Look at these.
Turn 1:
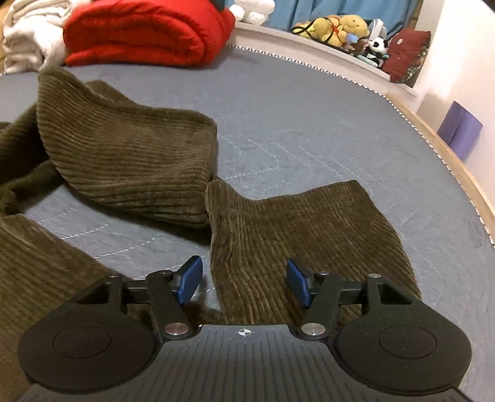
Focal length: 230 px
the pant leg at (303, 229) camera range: 0.20 m
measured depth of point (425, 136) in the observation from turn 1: 0.68 m
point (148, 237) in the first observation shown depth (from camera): 0.20 m
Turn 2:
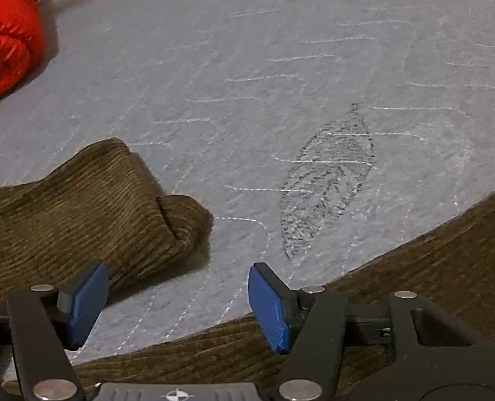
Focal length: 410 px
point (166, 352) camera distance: 0.28 m
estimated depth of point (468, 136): 0.33 m
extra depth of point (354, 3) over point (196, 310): 0.19 m
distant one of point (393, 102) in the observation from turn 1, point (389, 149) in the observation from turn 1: Point (393, 102) in the observation from turn 1
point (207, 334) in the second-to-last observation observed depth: 0.06 m
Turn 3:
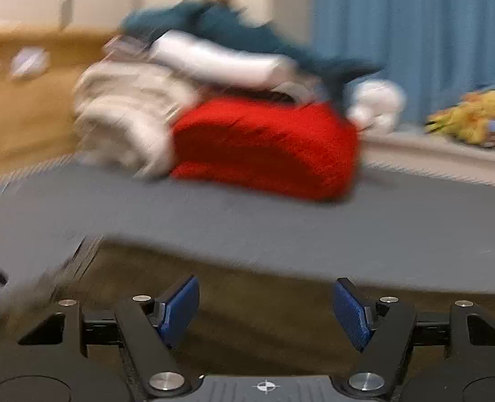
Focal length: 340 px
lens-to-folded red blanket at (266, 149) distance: 0.95 m
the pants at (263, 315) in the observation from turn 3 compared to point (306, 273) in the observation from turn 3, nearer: The pants at (263, 315) in the observation from turn 3
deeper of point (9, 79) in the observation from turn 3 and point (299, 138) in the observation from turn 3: Point (9, 79) in the observation from turn 3
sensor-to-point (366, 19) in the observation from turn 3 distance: 1.76 m
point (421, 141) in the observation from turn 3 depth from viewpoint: 1.27 m
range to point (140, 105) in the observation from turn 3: 1.18 m
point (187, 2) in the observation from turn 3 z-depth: 1.17 m
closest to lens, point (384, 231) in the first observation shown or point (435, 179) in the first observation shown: Point (384, 231) in the first observation shown
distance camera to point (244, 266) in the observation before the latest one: 0.33 m
